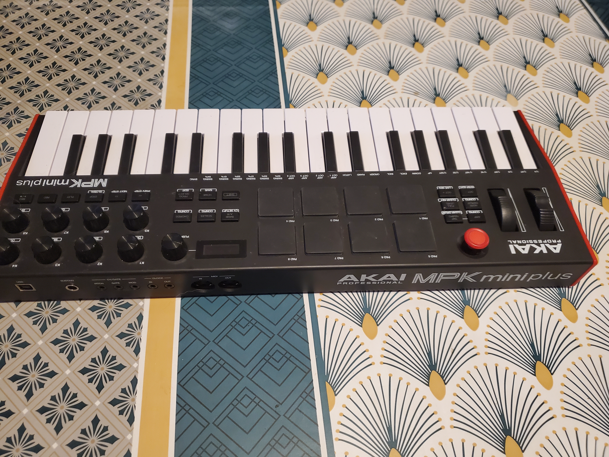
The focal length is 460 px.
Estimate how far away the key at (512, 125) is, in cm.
42.9
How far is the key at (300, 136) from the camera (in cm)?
41.8
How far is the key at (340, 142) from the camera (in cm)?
42.1
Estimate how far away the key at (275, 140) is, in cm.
42.0
